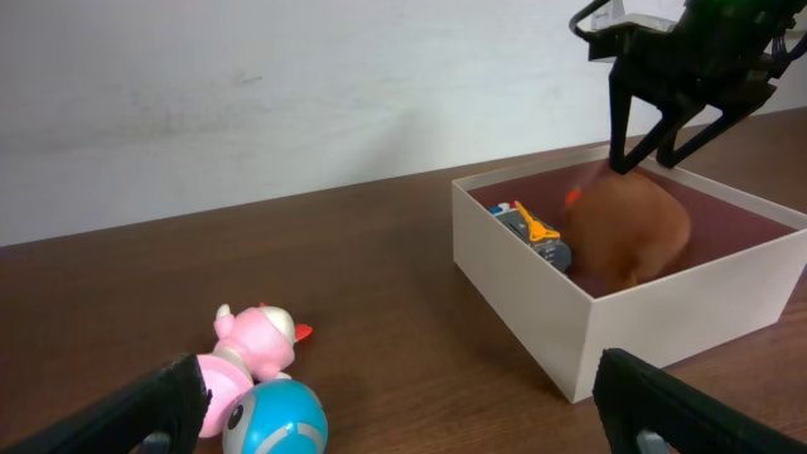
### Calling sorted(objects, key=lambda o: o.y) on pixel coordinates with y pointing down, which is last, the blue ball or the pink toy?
The blue ball

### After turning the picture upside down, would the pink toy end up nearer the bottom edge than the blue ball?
Yes

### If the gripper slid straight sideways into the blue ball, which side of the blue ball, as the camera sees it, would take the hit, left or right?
Right

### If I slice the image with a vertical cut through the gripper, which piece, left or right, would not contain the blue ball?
Right

